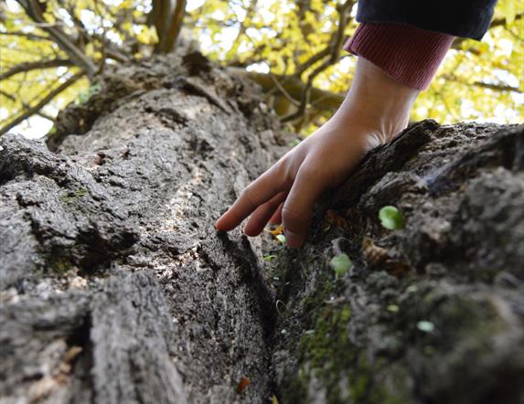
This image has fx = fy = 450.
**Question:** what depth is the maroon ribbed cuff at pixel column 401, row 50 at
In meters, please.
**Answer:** roughly 0.403 m

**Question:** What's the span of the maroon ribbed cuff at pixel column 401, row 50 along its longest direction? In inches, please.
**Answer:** roughly 3.3 in

